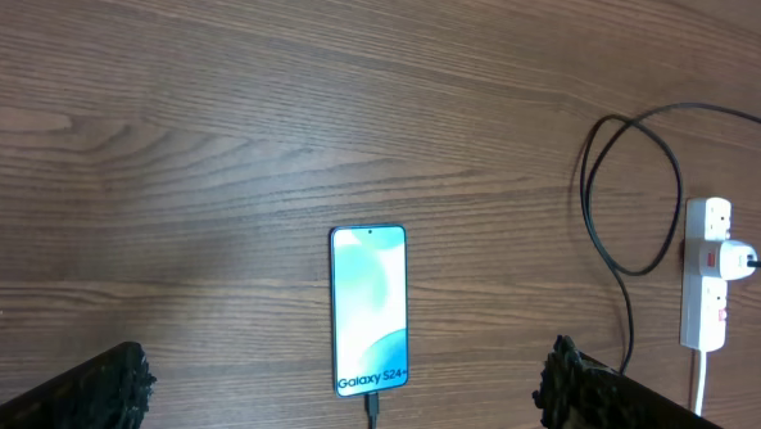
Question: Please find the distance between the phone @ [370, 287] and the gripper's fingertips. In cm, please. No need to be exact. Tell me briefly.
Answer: 30 centimeters.

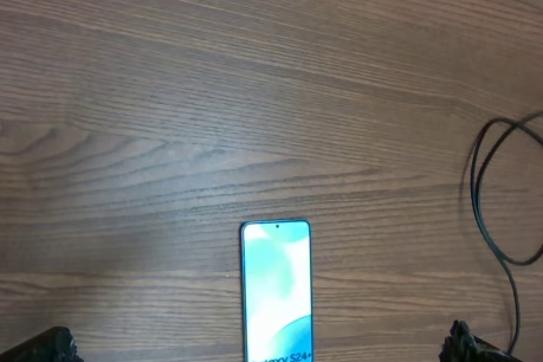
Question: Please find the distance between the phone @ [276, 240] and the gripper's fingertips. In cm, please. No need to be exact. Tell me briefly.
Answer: 30 centimeters.

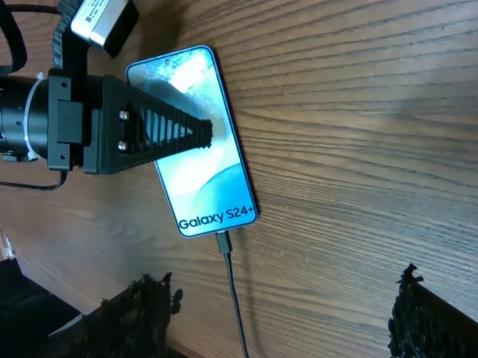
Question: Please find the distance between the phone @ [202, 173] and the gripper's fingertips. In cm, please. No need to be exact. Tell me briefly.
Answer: 22 centimeters.

